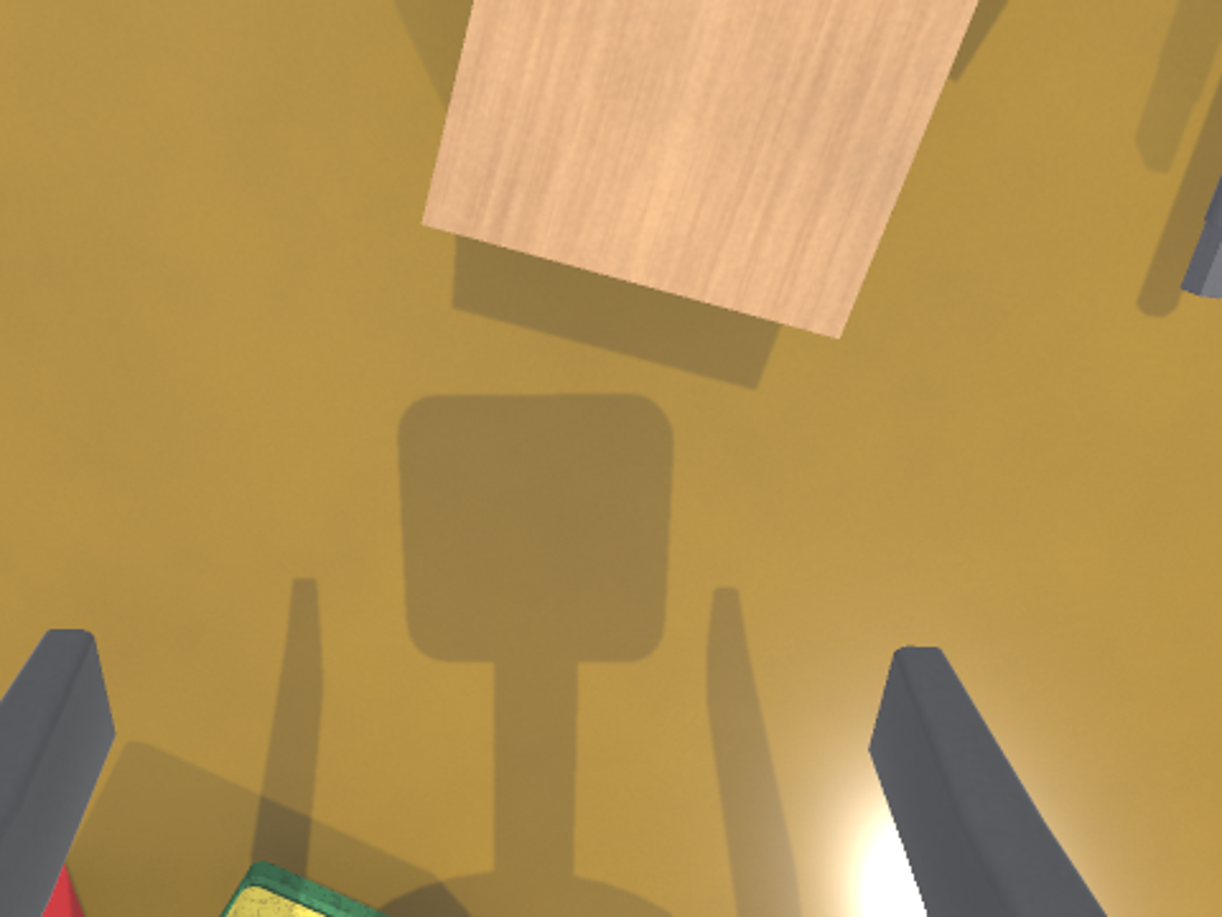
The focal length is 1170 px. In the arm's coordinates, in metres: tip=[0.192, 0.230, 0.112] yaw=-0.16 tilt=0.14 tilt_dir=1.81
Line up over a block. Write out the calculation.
Block: pixel (696, 141)
Going straight down, the gripper lands at: (534, 327)
Error right in the image ≈ 0.018 m
Error up in the image ≈ 0.039 m
Image right, in the arm's axes = (cos(yaw), sin(yaw)) = (cos(-0.16), sin(-0.16)) = (0.987, -0.159)
Image up, in the arm's axes = (-sin(yaw), cos(yaw)) = (0.159, 0.987)
Move = error right × image right + error up × image up = 0.018 × (0.987, -0.159) + 0.039 × (0.159, 0.987) = (0.024, 0.036) m
Target = tip + move = (0.192, 0.230) + (0.024, 0.036) = (0.216, 0.266) m
Length of the move = √(0.024² + 0.036²) = 0.043 m
Lined up before moving (within 0.02 m)? 0.043 ≥ 0.02, so no
